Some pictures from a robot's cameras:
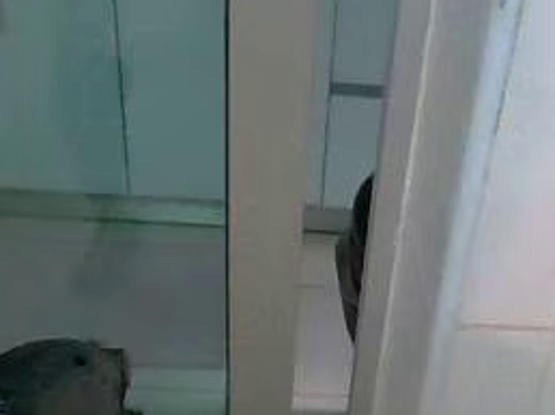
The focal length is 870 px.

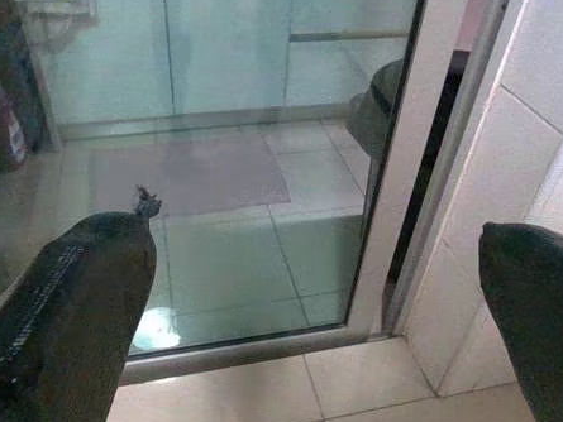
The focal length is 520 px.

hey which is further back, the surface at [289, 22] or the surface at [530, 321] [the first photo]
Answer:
the surface at [289, 22]
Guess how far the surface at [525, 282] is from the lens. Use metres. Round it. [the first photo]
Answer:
about 0.47 metres
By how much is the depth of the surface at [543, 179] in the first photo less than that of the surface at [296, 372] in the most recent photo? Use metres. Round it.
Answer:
0.56 metres
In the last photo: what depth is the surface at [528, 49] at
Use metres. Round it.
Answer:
about 0.67 metres
